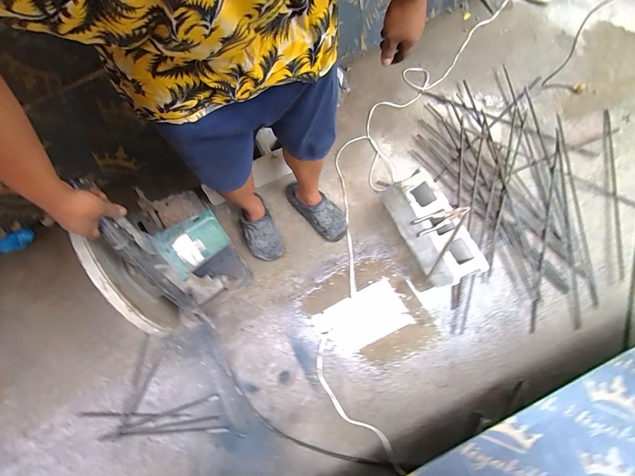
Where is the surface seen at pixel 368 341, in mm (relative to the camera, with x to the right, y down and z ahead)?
(181, 372, 1113)

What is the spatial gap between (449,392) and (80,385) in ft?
4.07

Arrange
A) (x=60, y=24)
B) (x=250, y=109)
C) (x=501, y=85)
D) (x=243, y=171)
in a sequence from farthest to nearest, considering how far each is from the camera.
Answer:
1. (x=501, y=85)
2. (x=243, y=171)
3. (x=250, y=109)
4. (x=60, y=24)

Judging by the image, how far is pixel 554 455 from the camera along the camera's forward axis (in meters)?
0.81

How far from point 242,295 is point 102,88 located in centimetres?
81.1

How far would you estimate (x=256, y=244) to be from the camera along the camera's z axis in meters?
1.12

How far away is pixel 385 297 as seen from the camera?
1.14m

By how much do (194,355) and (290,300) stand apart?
379mm

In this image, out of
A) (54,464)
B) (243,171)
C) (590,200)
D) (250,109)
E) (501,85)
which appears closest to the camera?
(250,109)

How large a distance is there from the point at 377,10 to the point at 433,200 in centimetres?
77.7

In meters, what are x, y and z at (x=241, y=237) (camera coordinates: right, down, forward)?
(-0.298, -0.003, 1.183)

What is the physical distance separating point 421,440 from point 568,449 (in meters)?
0.38

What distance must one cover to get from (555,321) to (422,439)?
63.6 centimetres

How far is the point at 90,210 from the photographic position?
502 millimetres

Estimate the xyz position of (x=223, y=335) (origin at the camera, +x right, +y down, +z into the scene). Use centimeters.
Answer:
(-33.2, 34.2, 107.3)

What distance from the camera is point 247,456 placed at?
3.232ft

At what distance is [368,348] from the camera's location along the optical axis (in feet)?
3.63

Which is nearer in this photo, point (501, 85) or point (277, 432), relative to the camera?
point (277, 432)

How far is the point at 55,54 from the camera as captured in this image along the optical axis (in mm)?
931

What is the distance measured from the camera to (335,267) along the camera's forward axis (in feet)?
3.82

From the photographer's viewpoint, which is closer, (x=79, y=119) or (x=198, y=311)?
(x=198, y=311)

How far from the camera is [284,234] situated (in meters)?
1.18
